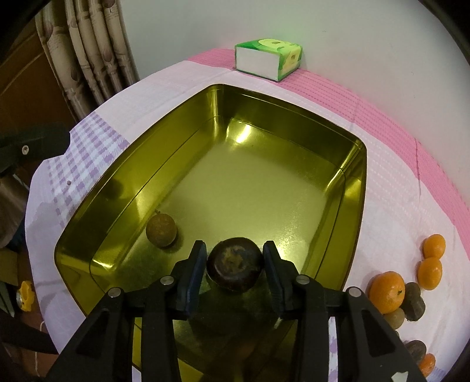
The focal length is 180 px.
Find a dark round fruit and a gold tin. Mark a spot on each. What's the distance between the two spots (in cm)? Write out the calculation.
Dark round fruit: pixel (234, 266), depth: about 10.2 cm
Gold tin: pixel (350, 188), depth: about 13.7 cm
Difference in the image plane: about 11.4 cm
Depth difference = 13.7 - 10.2 = 3.5 cm
Distance = sqrt(difference in the image plane^2 + depth difference^2) = sqrt(11.4^2 + 3.5^2) = 11.9 cm
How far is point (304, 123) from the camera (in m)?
0.159
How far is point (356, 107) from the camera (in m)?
0.252
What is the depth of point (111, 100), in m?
0.261
